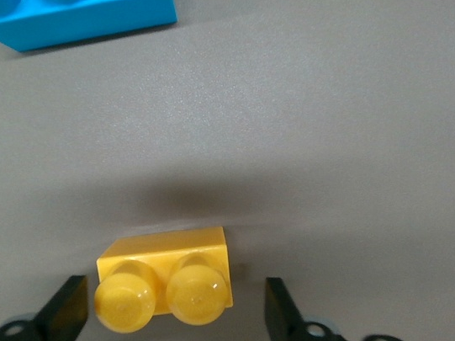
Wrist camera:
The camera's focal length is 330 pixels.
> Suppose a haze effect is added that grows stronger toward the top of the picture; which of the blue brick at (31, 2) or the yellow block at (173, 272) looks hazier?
the blue brick
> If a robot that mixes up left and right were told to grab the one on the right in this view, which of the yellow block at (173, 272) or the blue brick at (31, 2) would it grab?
the blue brick
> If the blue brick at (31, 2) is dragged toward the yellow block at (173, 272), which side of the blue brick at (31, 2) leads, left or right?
right
